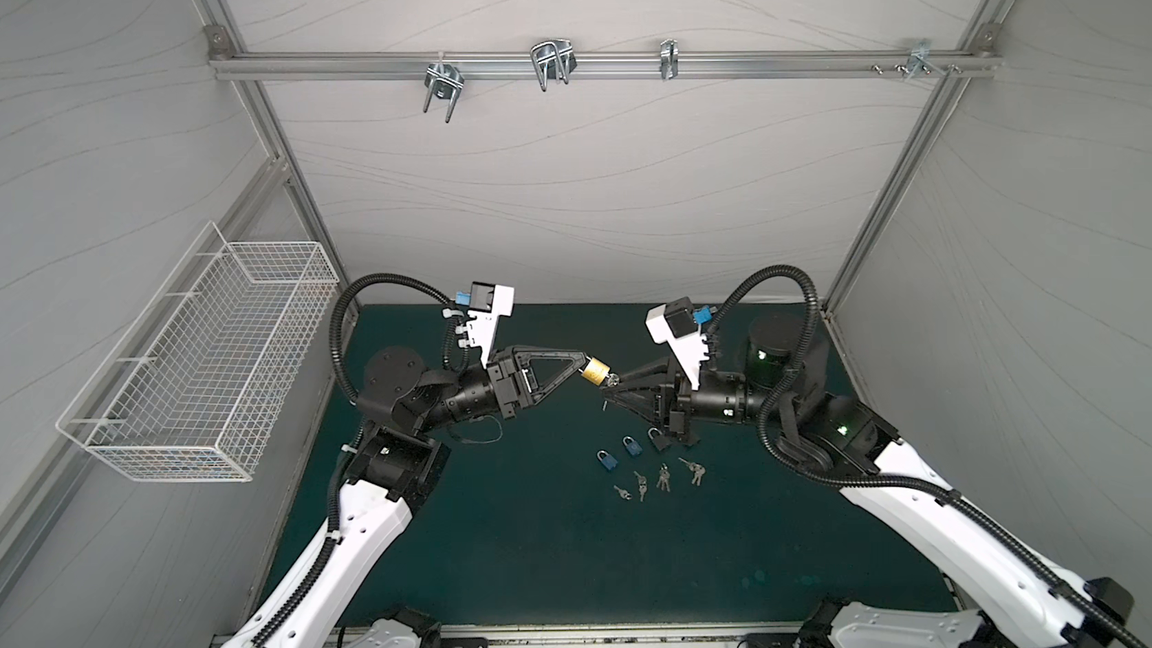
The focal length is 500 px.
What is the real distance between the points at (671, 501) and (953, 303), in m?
0.607
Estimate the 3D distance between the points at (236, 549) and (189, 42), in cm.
78.8
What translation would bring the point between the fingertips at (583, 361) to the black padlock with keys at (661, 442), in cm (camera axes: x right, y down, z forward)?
16.3, 16.9, 43.0
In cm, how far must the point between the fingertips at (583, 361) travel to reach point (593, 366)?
1.3
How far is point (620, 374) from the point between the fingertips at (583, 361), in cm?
4.6
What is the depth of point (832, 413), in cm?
49.4
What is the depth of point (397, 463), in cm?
51.5
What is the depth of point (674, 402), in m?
0.521
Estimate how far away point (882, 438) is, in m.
0.474
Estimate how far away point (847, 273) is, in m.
1.183
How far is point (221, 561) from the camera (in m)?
0.795
